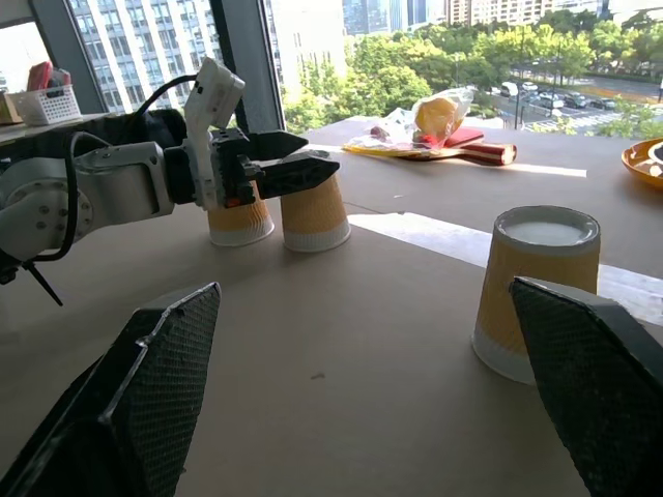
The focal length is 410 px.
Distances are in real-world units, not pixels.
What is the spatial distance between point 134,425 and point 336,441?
0.179 m

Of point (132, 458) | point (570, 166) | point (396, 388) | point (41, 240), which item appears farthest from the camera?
point (570, 166)

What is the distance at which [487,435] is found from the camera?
0.686 feet

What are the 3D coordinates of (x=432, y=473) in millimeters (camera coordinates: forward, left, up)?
(196, -50, -106)

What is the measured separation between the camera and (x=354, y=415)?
233mm

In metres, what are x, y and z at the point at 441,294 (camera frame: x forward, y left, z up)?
(0.321, -0.089, -0.034)

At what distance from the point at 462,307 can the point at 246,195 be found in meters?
0.198

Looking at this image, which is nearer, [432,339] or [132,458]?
[132,458]

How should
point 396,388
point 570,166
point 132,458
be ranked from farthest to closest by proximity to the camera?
point 570,166 > point 396,388 > point 132,458

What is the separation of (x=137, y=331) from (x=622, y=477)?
8.2 centimetres

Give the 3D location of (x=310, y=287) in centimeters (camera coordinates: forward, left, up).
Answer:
(35.8, 1.4, -3.1)

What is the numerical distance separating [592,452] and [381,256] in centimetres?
31.7

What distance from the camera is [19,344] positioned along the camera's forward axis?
0.339m

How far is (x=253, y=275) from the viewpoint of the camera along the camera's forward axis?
38.9cm

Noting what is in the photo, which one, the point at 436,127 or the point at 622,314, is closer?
the point at 622,314

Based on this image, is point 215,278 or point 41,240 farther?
point 215,278

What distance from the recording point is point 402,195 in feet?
1.696

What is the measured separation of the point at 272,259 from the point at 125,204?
0.143 metres

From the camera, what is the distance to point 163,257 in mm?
454

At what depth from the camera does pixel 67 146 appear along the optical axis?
1.008 feet

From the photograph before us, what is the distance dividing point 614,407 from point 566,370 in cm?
1.3

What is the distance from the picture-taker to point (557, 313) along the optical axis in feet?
0.271

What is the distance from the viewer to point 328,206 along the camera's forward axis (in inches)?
15.88
